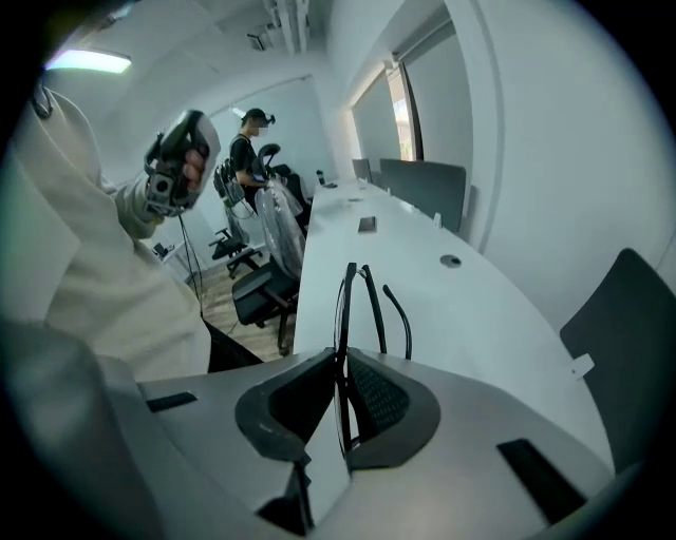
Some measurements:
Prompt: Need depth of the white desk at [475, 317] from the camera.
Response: 0.289 m

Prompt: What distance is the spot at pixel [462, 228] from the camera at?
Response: 0.531 m

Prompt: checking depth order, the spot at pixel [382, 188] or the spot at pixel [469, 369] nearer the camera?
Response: The spot at pixel [469, 369]

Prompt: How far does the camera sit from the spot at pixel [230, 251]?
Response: 1.874 m

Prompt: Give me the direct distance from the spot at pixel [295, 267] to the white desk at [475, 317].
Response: 0.858 m

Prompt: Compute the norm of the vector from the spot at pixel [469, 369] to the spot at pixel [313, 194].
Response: 2.526 m

